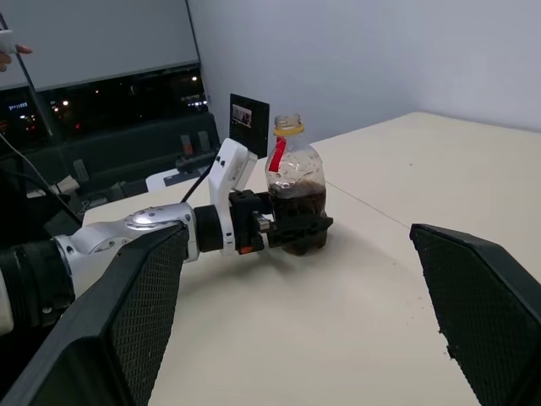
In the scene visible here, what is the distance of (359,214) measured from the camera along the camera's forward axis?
1.463ft

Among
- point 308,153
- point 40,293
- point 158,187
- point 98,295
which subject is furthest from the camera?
point 158,187

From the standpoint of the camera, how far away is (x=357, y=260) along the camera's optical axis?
1.188ft

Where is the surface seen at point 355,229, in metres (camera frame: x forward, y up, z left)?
(0.416, -0.033, -0.110)

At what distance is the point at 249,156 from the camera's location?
33.4cm

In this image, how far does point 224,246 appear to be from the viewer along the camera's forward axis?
1.087ft

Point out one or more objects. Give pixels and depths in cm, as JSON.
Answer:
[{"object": "drink", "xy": [297, 203], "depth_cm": 35.0}]

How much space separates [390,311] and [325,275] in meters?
0.076

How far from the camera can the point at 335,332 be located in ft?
0.938

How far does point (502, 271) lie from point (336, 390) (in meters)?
0.213

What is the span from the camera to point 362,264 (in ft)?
1.171

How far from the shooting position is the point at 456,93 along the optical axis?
2.305 feet

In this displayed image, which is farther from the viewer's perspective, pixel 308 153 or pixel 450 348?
pixel 308 153

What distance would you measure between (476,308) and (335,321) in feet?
0.783

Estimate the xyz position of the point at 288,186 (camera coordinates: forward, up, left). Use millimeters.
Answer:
(344, 17, -23)

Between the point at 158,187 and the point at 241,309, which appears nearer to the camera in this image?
the point at 241,309

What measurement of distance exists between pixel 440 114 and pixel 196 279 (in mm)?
666

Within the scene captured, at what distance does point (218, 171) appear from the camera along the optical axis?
336 mm
